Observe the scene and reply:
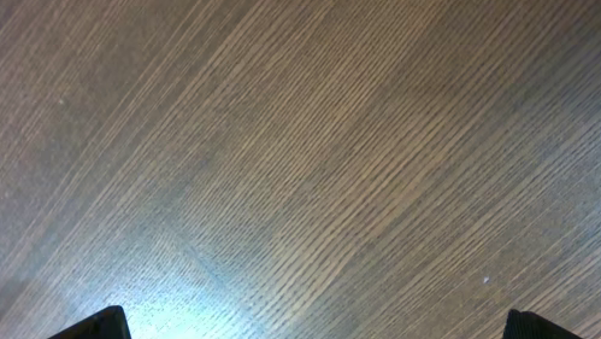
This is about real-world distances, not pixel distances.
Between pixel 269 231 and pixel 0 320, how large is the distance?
0.701ft

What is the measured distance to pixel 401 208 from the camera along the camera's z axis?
21.8 cm

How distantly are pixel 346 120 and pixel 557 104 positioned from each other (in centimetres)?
11.2

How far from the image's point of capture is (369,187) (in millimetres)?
222

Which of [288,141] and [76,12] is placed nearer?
[288,141]

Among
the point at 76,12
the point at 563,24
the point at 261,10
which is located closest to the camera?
the point at 563,24

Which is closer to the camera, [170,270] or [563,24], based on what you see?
[563,24]

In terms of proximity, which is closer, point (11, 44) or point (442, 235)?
point (442, 235)

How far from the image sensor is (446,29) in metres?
0.210

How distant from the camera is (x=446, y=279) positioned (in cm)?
21.3

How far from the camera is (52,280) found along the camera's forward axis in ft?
0.906

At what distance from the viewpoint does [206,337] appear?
249 mm

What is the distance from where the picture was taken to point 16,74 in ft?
0.911

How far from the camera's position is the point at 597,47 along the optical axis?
19.2cm

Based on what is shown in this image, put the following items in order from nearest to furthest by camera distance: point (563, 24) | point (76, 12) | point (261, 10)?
point (563, 24)
point (261, 10)
point (76, 12)

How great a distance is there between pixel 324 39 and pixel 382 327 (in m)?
0.170

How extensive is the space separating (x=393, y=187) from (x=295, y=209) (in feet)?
0.192

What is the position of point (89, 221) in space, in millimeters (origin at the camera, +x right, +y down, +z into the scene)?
(-140, 35, 267)

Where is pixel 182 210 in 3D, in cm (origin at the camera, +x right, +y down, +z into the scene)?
(-7.4, 2.6, 25.1)

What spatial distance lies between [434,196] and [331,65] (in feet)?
0.308

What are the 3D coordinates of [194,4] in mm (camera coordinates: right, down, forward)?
(-64, -100, 245)

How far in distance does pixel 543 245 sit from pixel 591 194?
0.036 meters

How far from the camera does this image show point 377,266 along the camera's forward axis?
222mm
